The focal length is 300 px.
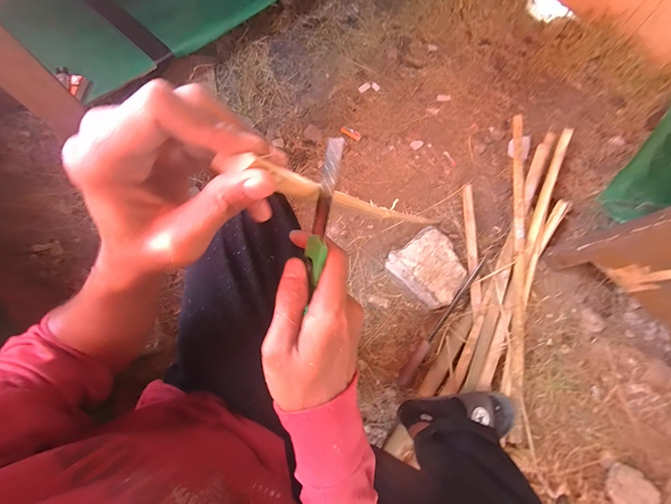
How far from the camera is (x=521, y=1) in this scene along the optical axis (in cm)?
131.4

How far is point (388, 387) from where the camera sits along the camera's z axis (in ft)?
2.695

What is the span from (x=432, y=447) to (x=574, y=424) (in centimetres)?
53.1

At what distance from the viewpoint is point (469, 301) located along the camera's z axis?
84.6cm

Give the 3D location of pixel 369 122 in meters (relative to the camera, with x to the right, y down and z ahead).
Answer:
(0.119, -0.459, 1.077)

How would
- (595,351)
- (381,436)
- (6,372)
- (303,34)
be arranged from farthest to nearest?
(303,34) > (595,351) > (381,436) > (6,372)

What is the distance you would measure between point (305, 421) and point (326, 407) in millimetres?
16

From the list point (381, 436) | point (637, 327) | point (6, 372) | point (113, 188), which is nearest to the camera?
point (113, 188)

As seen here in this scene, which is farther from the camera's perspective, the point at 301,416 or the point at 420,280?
the point at 420,280

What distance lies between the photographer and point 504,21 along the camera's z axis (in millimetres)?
1254

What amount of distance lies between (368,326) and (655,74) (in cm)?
146.4

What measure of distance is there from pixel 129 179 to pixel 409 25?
1410 millimetres

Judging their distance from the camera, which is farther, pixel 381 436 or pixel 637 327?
pixel 637 327

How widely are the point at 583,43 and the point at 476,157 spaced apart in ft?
2.334

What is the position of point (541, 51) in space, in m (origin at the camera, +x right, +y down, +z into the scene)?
(0.827, -0.801, 1.215)

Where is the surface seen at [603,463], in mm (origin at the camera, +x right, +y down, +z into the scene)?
(688, 544, 779)

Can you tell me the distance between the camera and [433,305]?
2.734ft

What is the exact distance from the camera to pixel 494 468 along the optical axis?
45.7 cm

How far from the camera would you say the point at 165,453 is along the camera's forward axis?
275 millimetres

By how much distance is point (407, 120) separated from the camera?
3.560 ft

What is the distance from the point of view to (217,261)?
37.4 cm

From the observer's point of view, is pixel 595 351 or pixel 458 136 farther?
pixel 458 136

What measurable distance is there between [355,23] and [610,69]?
3.327 feet
